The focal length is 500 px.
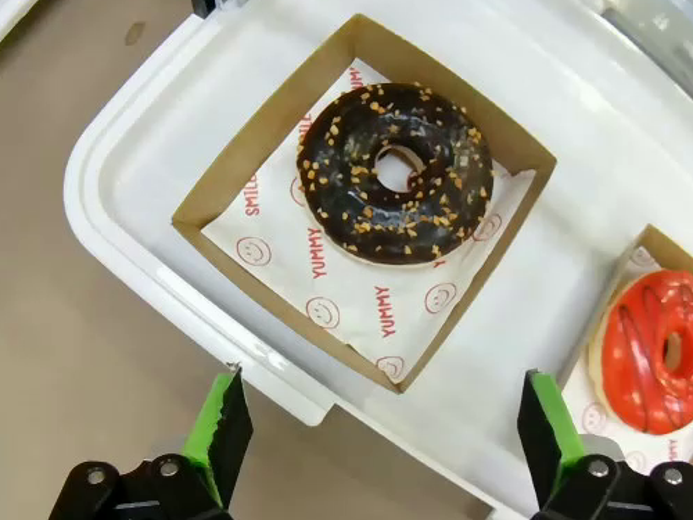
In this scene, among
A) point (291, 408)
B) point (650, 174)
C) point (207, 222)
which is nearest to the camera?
point (291, 408)

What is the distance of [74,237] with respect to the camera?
24.3cm

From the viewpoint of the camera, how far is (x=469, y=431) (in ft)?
0.791

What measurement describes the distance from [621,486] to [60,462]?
10.33 inches

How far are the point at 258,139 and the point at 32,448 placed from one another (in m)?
0.209

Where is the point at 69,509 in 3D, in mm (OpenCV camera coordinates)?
(-54, 49, 79)

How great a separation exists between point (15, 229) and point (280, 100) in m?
0.166

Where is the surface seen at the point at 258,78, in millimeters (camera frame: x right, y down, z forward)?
(-48, -97, 256)

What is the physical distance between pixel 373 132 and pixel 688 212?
217mm

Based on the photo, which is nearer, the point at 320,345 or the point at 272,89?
the point at 320,345

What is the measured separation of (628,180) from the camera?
0.271 meters

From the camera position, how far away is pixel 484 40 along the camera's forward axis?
27.4 cm

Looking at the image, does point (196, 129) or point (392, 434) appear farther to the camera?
point (196, 129)

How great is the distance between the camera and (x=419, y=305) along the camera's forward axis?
0.812 feet

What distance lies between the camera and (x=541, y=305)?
255mm

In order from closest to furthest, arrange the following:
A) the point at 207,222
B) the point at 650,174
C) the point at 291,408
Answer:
the point at 291,408
the point at 207,222
the point at 650,174

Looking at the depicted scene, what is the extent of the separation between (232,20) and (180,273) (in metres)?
0.135

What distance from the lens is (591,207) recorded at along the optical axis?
0.266m

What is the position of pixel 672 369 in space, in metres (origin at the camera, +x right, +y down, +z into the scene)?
(0.181, 0.063, 0.235)

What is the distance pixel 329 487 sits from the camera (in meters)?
0.238

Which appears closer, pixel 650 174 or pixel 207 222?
pixel 207 222

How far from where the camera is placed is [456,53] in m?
0.270

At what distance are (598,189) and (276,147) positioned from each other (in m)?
0.185
